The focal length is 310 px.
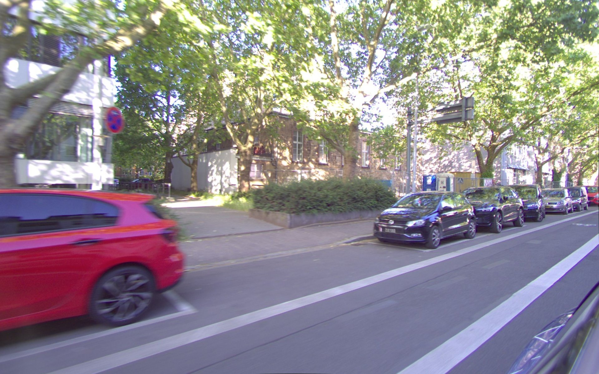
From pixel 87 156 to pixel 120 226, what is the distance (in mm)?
17186

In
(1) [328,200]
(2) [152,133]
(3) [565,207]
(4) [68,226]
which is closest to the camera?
(4) [68,226]

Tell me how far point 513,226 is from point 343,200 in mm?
6749

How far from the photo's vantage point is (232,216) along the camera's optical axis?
11.8 meters

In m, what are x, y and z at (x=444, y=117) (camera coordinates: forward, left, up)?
(15.42, -7.41, 3.17)

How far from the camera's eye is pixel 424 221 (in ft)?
25.6

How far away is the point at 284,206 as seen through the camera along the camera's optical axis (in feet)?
34.7

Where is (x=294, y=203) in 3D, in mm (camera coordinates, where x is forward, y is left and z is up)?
(10287, 31, -655)

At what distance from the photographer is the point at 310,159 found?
31468mm

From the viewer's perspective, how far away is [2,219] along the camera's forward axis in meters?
2.90

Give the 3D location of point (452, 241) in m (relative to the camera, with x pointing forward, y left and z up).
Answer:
(8.81, -4.46, -1.59)

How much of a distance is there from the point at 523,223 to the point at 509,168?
32.3 meters

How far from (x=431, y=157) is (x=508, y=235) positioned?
38.4m

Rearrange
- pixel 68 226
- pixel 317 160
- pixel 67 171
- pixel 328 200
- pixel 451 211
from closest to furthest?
pixel 68 226 < pixel 451 211 < pixel 328 200 < pixel 67 171 < pixel 317 160

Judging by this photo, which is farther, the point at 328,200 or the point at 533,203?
the point at 533,203

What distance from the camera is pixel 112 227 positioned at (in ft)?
11.5

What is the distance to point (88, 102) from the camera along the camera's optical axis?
1720 centimetres

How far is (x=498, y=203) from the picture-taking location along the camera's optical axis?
10729 mm

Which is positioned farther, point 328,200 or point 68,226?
point 328,200

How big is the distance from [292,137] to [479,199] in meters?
20.6

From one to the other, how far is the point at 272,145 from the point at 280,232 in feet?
64.5

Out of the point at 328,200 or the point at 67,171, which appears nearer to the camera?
the point at 328,200

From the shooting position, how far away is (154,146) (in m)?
37.6
